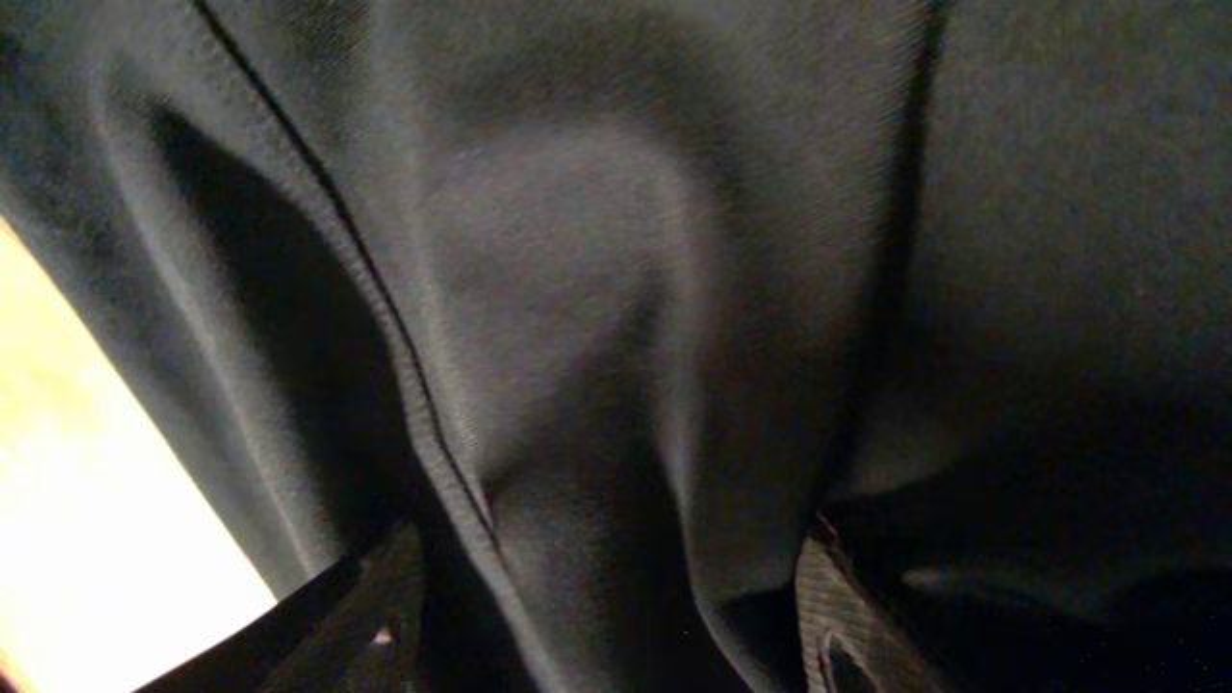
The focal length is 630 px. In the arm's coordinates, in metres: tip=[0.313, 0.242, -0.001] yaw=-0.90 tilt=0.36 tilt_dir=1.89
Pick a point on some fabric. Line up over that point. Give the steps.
Fabric: at (588, 280)
Going straight down, the gripper lands at: (628, 539)
Offset right in the picture ≈ -0.007 m
Offset up in the picture ≈ 0.043 m
Picture right, in the arm's axes = (cos(yaw), sin(yaw)) = (cos(-0.90), sin(-0.90)) = (0.622, -0.783)
Picture up, in the arm's axes = (-sin(yaw), cos(yaw)) = (0.783, 0.622)
Move = offset right * picture right + offset up * picture up = -0.007 * (0.622, -0.783) + 0.043 * (0.783, 0.622) = (0.029, 0.032) m
Goal = tip + move = (0.313, 0.242) + (0.029, 0.032) = (0.342, 0.274) m
Distance to move = sqrt(0.029^2 + 0.032^2) = 0.043 m
Lined up already (within 0.02 m)? 0.043 >= 0.02, so no
